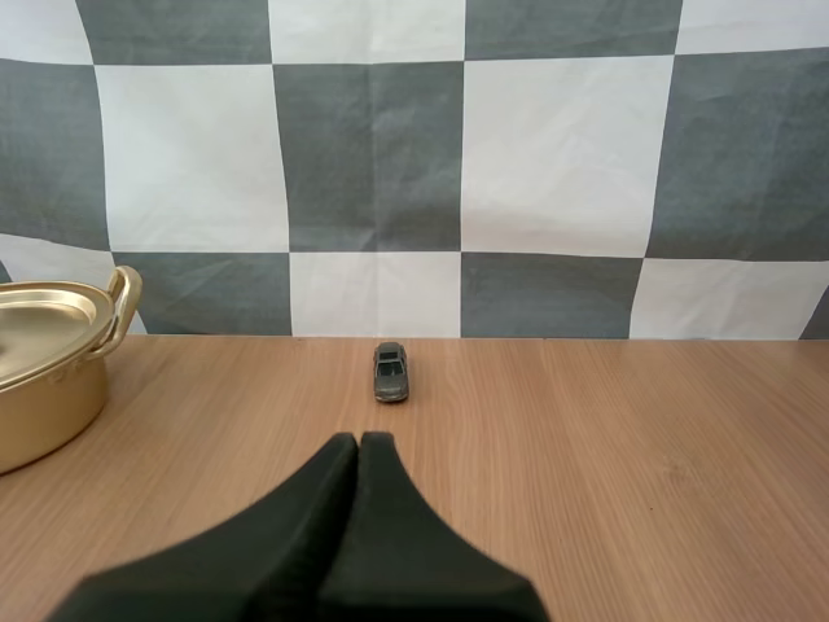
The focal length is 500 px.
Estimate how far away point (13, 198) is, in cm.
45.3
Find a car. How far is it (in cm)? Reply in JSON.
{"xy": [390, 373], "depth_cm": 38.0}
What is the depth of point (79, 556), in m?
0.260
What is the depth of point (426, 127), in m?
0.411
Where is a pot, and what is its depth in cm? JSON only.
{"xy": [52, 368], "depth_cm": 30.7}
